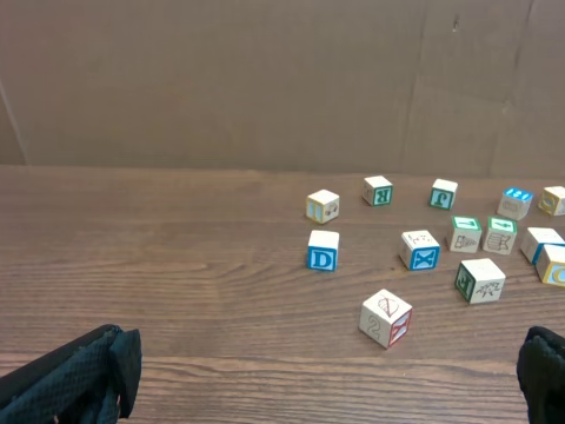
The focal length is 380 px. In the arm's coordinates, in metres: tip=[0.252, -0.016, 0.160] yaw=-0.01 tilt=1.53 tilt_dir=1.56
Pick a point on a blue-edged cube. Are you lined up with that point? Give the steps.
Blue-edged cube: at (323, 239)
Going straight down, the gripper lands: below the picture
Gap right in the picture ≈ 0.013 m
Gap up in the picture ≈ 0.269 m
Picture right, in the arm's axes = (cos(yaw), sin(yaw)) = (cos(-0.01), sin(-0.01)) = (1.000, -0.010)
Picture up, in the arm's axes = (-sin(yaw), cos(yaw)) = (0.010, 1.000)
Move = gap right × picture right + gap up × picture up = 0.013 × (1.000, -0.010) + 0.269 × (0.010, 1.000) = (0.016, 0.269) m
New position = tip + move = (0.252, -0.016) + (0.016, 0.269) = (0.268, 0.253) m
Distance to move = √(0.016² + 0.269²) = 0.269 m
Lined up (within 0.02 m)? 0.269 ≥ 0.02, so no
